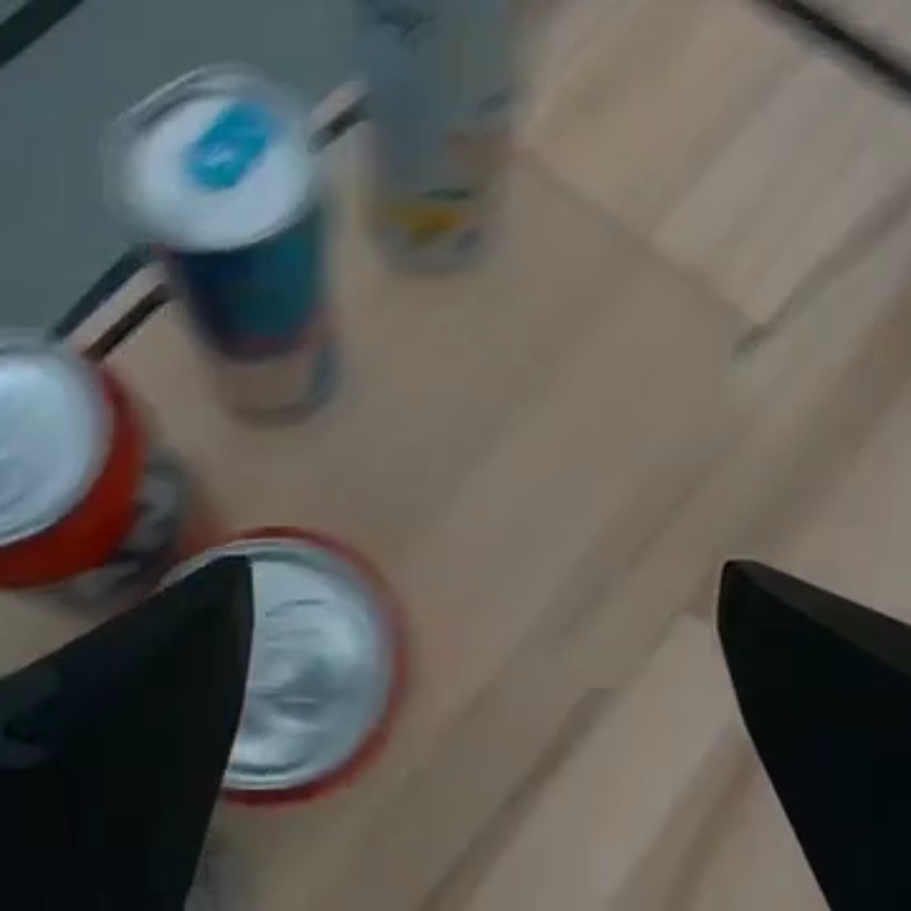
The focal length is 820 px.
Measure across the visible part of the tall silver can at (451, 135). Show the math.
Physical span ≈ 4.4 cm
Opposite edges: (373, 135), (507, 135)
Span in the image = 507 - 373 = 134 px
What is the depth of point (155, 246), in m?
0.201
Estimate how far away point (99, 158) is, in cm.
135.9
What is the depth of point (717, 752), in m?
0.340
